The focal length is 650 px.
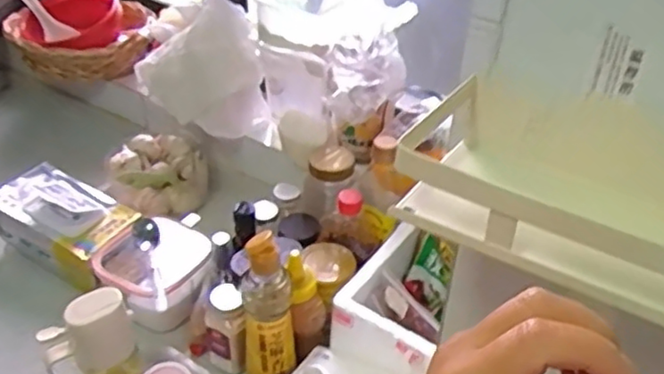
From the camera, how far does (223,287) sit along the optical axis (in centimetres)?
81.3

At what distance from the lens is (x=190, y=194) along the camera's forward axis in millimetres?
1108

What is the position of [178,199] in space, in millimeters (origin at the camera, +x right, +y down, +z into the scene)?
(-254, 21, 1091)

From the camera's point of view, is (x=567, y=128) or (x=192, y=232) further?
(x=192, y=232)

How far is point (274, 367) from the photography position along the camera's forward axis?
2.539ft

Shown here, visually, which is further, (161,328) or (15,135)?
(15,135)

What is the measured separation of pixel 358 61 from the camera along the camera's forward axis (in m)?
0.902

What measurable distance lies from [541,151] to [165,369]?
0.443m

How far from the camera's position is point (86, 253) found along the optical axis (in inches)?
35.94

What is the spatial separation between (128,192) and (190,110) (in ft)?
0.549

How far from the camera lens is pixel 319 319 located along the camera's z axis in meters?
0.795

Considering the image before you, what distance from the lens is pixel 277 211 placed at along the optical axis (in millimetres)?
956

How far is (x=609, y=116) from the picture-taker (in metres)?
0.367

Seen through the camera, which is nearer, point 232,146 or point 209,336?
point 209,336

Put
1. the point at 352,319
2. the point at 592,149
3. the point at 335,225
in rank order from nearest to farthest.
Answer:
1. the point at 592,149
2. the point at 352,319
3. the point at 335,225

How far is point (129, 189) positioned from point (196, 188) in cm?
11.5

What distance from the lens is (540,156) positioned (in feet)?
1.297

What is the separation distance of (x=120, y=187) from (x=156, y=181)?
0.187 feet

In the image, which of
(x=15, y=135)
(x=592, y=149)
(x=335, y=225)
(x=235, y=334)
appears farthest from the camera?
(x=15, y=135)

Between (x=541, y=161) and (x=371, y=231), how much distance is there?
0.523 m

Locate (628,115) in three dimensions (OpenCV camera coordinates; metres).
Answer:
(0.166, -0.040, 0.364)

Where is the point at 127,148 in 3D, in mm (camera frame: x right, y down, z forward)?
(-337, -62, 1094)

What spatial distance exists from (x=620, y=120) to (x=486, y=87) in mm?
79
